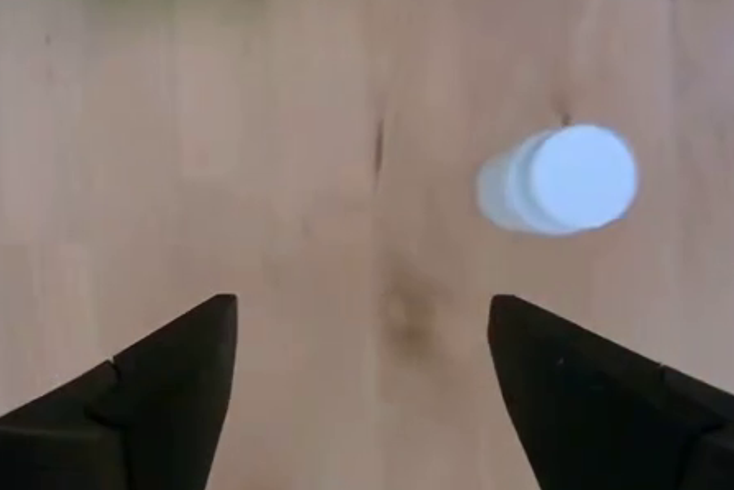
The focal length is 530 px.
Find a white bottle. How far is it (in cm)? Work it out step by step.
Position in the image: (560, 184)
Endpoints: (547, 132), (567, 234)
Apparent size = sqrt((567 - 547)^2 + (234 - 132)^2) = 104 px
Physical size: about 3.8 cm
Distance from the camera = focal length * physical size / apparent size = 530 * 3.8 / 104 = 19.4 cm
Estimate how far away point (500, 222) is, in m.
0.246
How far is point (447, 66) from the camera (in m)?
0.256
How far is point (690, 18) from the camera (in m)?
0.246
